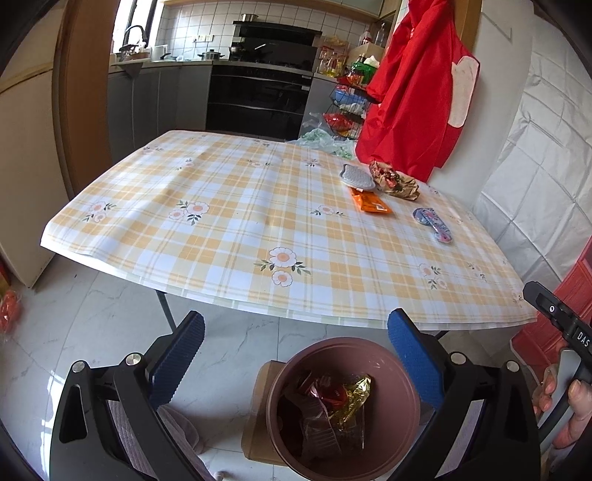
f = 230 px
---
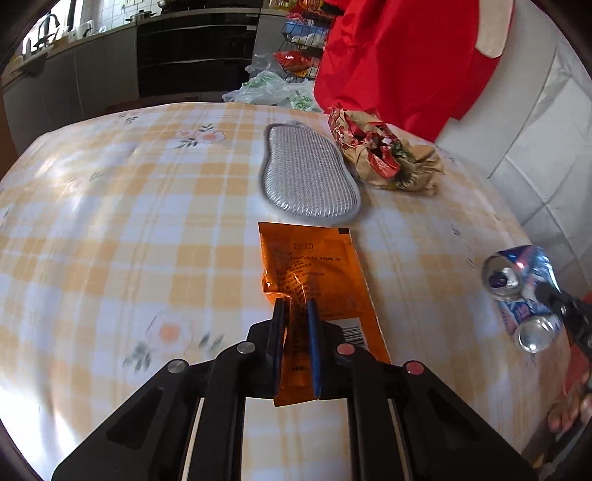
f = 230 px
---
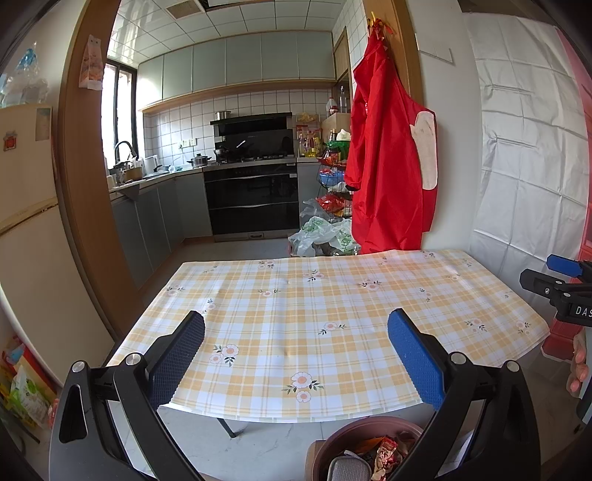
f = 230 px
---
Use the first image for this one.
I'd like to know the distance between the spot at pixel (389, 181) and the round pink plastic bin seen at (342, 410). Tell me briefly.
About 544 millimeters apart.
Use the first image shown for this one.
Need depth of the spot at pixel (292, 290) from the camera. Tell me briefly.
286 millimeters, roughly.
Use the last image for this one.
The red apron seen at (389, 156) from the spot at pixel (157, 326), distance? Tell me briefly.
Approximately 903 millimeters.
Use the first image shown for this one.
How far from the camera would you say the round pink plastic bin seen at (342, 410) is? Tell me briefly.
336 millimeters or so.
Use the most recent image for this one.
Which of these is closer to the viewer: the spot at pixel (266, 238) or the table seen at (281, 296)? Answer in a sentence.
The table seen at (281, 296) is in front.
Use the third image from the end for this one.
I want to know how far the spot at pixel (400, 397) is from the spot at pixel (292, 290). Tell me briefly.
Somewhere around 301 millimeters.
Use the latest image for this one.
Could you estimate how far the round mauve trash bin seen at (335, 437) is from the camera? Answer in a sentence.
The round mauve trash bin seen at (335, 437) sits about 340 millimeters away.
